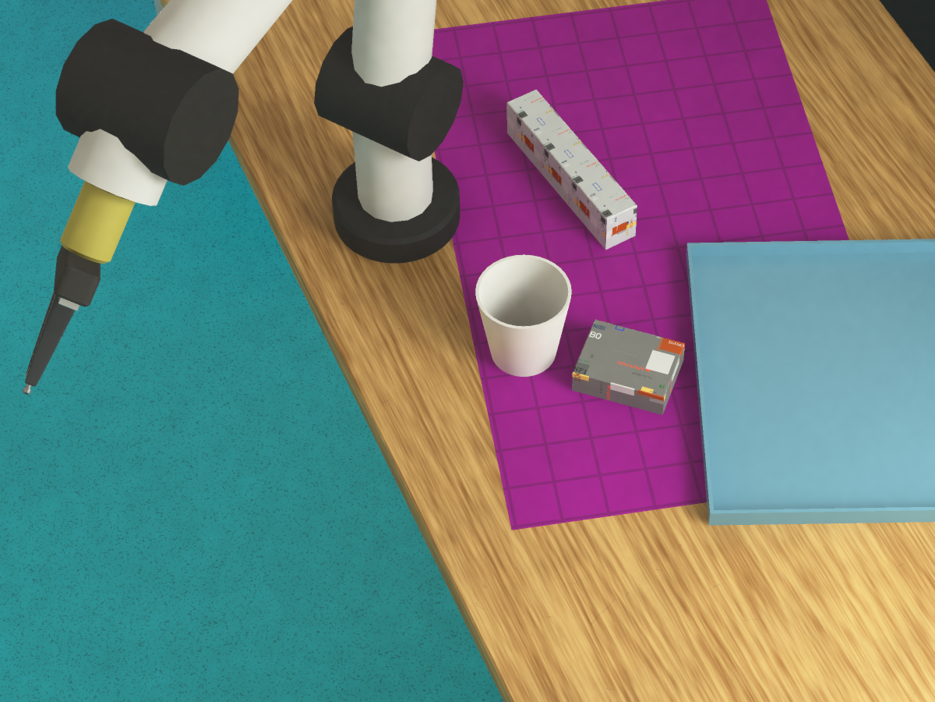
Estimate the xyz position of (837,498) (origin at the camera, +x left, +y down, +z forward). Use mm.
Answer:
(-327, 131, 2044)

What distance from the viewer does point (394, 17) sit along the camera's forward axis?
202.6 cm

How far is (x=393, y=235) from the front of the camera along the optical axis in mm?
2202

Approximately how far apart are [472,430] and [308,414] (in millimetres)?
1083

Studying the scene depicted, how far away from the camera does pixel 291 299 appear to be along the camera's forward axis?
3.290m

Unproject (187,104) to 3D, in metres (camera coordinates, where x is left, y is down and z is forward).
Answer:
(0.206, -0.181, 1.702)

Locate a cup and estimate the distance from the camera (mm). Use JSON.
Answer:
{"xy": [523, 304], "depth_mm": 2153}

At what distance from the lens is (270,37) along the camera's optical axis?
7.947ft

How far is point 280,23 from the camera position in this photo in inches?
95.84

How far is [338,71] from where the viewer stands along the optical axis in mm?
2093

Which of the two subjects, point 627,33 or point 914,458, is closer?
point 914,458

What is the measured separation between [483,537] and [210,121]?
49.0 cm

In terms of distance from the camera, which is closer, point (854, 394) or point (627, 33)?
point (854, 394)

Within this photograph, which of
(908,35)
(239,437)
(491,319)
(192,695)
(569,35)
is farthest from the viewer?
(239,437)

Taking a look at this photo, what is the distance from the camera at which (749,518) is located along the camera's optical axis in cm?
202.5

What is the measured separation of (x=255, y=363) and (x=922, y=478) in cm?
136.1

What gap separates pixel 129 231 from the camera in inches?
132.86

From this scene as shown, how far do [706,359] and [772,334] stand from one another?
70mm
